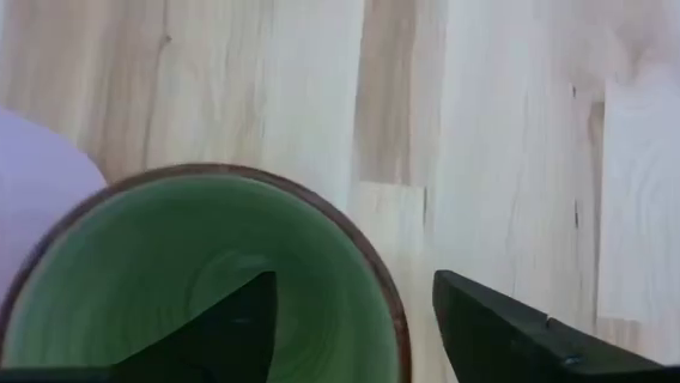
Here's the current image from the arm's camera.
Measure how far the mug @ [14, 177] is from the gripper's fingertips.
9.9 cm

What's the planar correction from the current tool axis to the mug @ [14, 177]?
left: 9.5 cm and up: 2.9 cm

